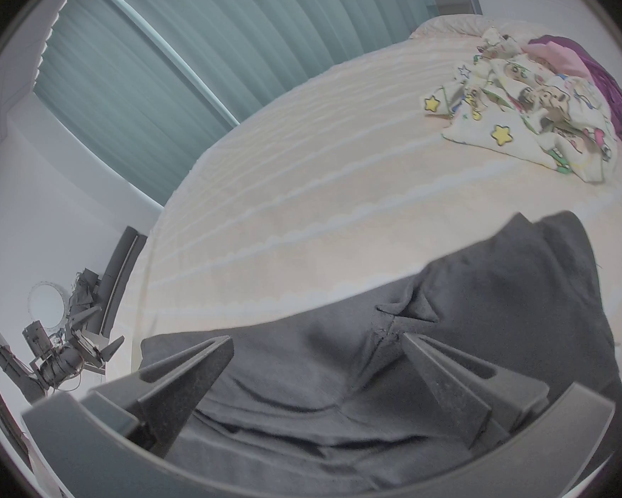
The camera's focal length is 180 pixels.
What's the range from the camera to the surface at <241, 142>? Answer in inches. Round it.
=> Looks like 25 inches.
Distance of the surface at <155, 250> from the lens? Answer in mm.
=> 571 millimetres from the camera.
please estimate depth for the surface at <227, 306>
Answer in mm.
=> I'd say 214 millimetres.
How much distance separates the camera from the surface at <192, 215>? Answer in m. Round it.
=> Its depth is about 0.47 metres.
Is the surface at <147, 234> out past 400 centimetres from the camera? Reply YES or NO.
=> NO
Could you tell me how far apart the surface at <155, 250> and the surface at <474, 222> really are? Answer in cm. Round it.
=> ~85 centimetres
